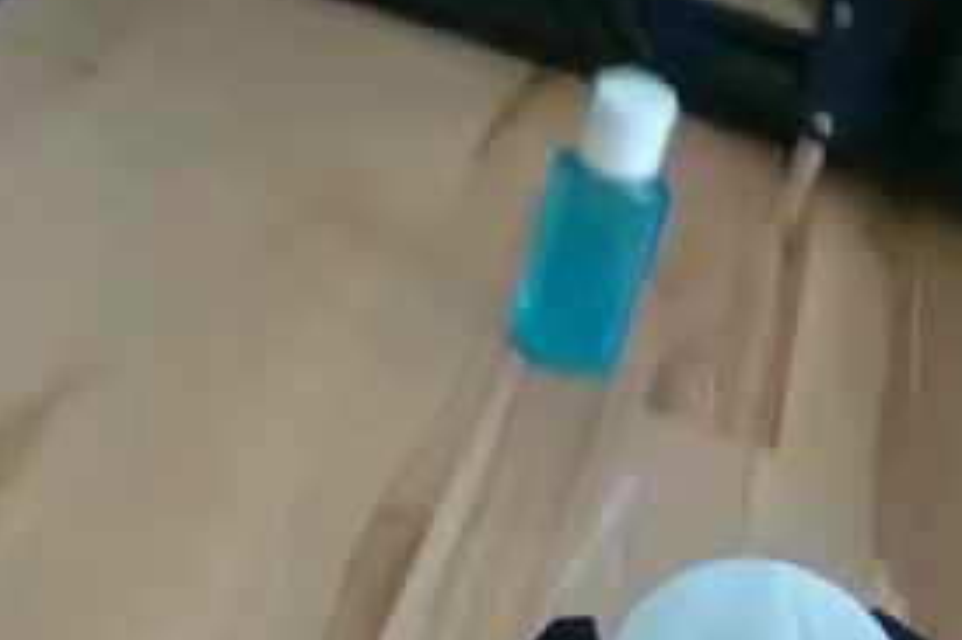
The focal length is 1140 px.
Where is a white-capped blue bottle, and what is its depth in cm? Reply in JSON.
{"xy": [606, 204], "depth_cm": 31.0}
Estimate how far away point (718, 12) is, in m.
0.50
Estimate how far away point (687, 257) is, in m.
0.41
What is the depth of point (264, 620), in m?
0.27
